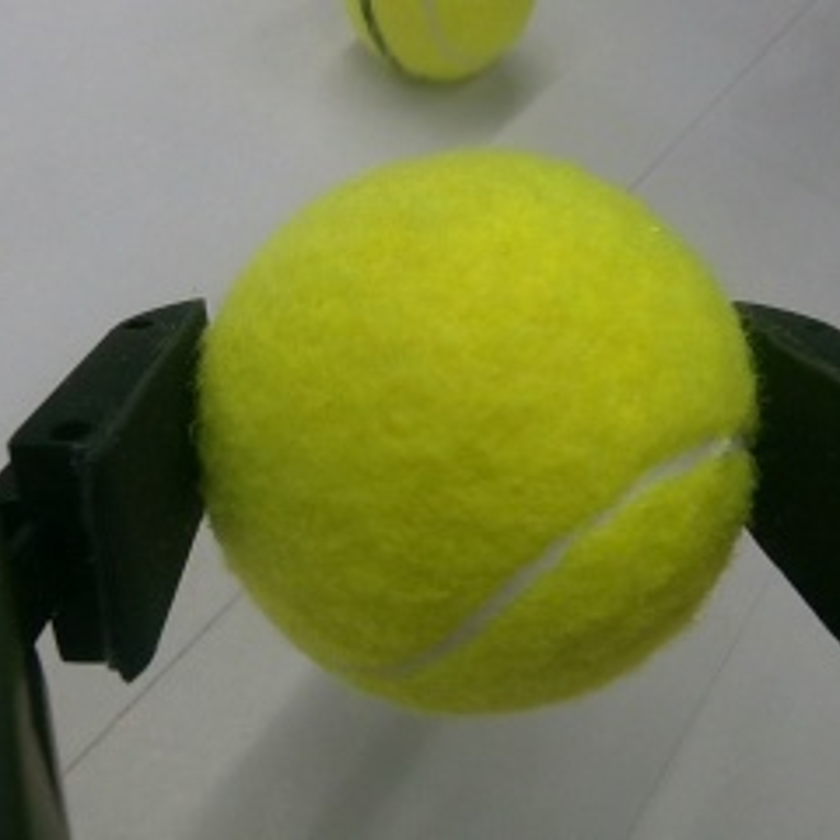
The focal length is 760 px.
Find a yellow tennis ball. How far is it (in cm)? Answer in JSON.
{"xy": [481, 390], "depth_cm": 7.6}
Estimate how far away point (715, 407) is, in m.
0.09
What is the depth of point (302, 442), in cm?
8.3
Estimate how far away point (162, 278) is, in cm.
21.4
